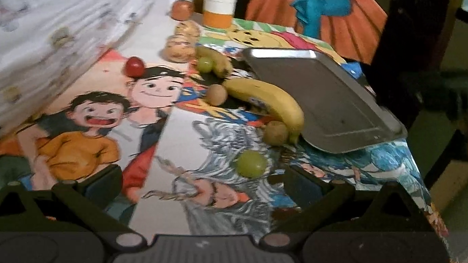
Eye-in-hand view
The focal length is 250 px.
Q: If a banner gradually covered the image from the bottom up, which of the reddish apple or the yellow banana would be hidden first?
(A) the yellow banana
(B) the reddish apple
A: (A)
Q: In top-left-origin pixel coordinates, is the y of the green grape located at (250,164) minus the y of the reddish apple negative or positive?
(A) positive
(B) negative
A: (A)
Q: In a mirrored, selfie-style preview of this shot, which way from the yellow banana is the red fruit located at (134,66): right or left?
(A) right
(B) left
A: (A)
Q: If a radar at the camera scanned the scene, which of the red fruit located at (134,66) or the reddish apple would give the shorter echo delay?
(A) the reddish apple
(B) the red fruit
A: (B)
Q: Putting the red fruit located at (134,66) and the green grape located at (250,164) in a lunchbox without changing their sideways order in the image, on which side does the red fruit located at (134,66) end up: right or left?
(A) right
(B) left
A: (B)
